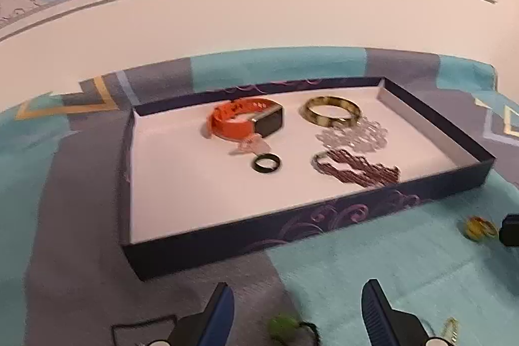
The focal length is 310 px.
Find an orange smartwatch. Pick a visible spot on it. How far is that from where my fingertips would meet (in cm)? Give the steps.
Where the fingertips would meet: at (295, 290), depth ~ 13.1 cm
Orange smartwatch: at (268, 113), depth ~ 26.3 cm
Forward = object depth - fingertip depth = 26.3 - 13.1 = 13.2 cm
Right of the fingertips ~ -2.5 cm
Down from the fingertips ~ -12.0 cm
Distance = sqrt(forward**2 + right**2 + down**2) = sqrt(13.2**2 + (-2.5)**2 + (-12.0)**2) = 18.0 cm
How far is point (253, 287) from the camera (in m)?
0.168
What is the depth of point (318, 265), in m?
0.182
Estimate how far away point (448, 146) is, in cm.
28.3
